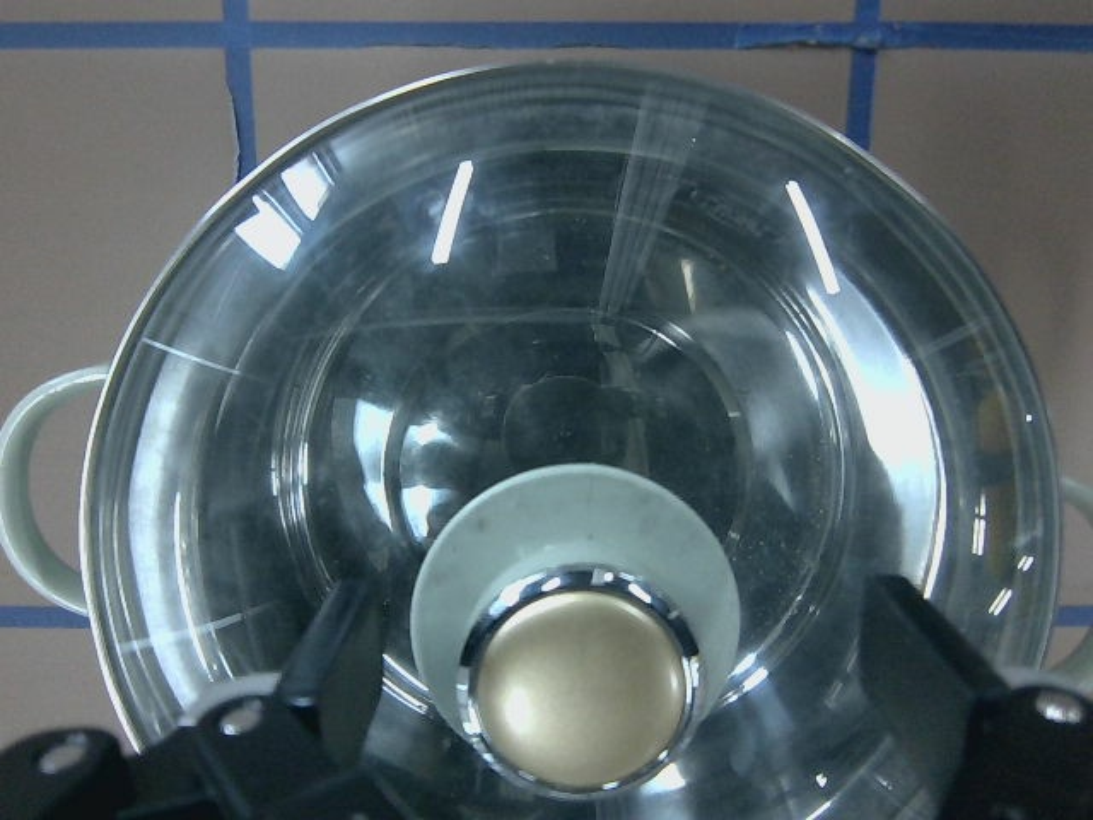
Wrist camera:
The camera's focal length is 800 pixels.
width of the beige knob @ 583,682 in scene	37 mm
the beige knob @ 583,682 camera distance	139 mm
